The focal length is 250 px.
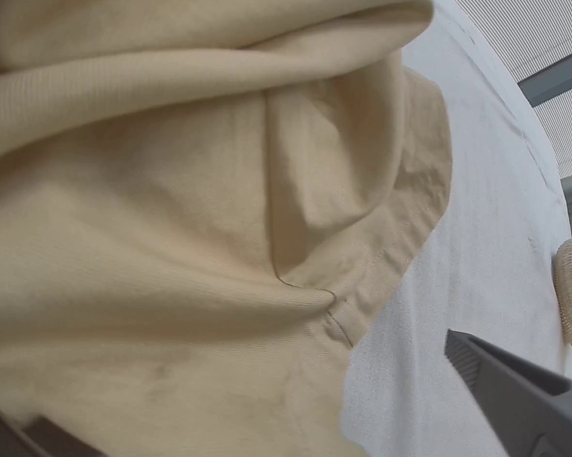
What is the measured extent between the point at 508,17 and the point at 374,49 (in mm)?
1374

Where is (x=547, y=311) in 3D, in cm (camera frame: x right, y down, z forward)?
(43.4, 15.4, 27.3)

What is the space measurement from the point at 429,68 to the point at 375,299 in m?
0.294

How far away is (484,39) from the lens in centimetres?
59.8

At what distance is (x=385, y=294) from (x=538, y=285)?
376 mm

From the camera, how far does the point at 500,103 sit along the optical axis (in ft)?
1.224

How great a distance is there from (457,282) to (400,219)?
91mm

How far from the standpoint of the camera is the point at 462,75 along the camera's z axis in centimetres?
29.0

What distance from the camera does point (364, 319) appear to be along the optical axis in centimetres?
11.7

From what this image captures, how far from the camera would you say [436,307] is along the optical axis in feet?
0.515

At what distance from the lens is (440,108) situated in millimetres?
134

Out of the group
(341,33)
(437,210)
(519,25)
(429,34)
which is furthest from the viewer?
(519,25)

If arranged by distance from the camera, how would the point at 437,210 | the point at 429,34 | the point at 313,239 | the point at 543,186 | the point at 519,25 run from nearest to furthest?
1. the point at 313,239
2. the point at 437,210
3. the point at 429,34
4. the point at 543,186
5. the point at 519,25

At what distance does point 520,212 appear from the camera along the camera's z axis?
0.936 ft

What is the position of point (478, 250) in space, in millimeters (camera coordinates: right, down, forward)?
(185, 25, 200)

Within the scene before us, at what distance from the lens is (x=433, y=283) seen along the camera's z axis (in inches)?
6.32

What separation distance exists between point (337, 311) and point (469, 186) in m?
0.217

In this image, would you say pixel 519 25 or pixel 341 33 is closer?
pixel 341 33

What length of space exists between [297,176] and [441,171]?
130mm

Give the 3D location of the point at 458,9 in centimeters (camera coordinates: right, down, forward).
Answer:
(54.6, -73.3, 51.9)

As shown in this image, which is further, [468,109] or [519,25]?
[519,25]

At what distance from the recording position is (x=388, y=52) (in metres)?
0.067

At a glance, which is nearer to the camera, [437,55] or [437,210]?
[437,210]
